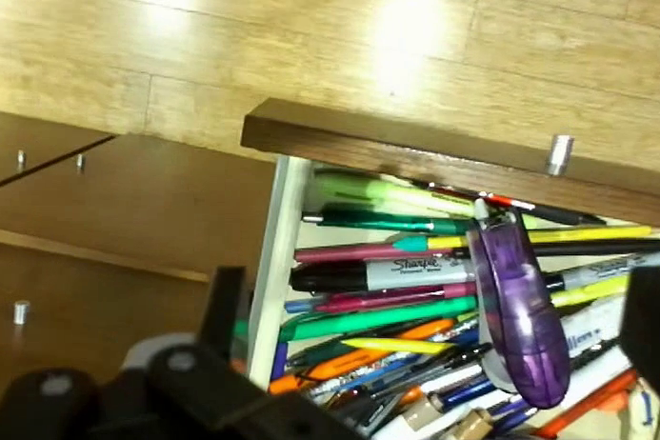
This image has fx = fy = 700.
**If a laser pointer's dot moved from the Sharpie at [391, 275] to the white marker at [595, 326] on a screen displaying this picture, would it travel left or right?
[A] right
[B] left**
A

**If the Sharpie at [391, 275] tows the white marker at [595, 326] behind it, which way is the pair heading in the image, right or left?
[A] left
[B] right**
A

